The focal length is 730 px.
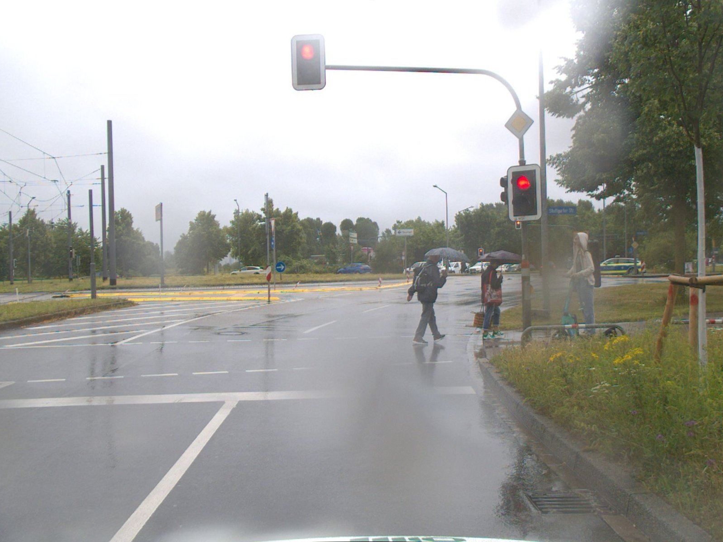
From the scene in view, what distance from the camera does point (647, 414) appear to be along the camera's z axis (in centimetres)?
513

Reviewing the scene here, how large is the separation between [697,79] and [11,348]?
11.8 metres

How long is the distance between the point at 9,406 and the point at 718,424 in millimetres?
6954

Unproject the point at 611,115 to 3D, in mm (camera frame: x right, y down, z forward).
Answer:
(7825, -4659, 22776)

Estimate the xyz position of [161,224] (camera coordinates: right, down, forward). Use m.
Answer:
(-10.27, -2.26, 37.57)

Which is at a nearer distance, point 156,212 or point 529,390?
point 529,390

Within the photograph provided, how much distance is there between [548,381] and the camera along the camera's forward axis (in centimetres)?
711

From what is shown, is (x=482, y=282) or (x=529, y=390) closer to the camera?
(x=529, y=390)

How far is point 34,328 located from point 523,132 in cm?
1133

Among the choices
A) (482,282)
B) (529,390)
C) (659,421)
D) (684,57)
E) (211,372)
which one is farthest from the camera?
(482,282)

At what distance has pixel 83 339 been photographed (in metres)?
14.2

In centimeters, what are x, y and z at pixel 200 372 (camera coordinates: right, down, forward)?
(-225, 136, 1023)

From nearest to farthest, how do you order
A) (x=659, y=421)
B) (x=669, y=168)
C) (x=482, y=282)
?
1. (x=659, y=421)
2. (x=482, y=282)
3. (x=669, y=168)

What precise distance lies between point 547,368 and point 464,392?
1484mm

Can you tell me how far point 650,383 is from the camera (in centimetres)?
524

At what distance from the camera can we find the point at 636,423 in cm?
491

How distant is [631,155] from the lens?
2044 centimetres

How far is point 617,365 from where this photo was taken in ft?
19.0

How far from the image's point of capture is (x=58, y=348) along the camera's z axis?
1308 cm

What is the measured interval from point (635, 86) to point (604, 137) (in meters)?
14.6

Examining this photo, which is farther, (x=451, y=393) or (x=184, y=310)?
(x=184, y=310)

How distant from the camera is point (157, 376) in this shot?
32.1 ft

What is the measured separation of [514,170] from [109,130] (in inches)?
1234
